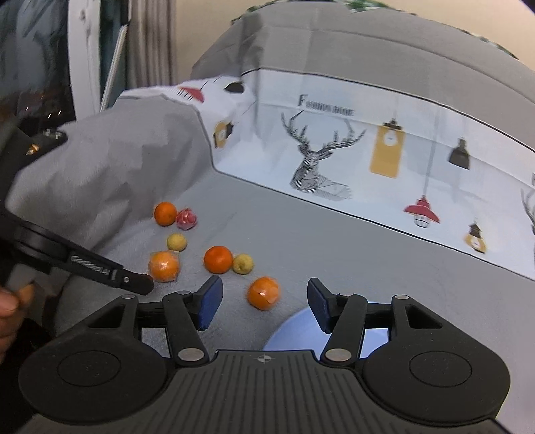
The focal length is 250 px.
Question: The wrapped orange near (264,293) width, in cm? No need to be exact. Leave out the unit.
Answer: 4

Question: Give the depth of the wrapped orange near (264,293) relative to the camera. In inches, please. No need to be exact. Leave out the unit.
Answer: 10

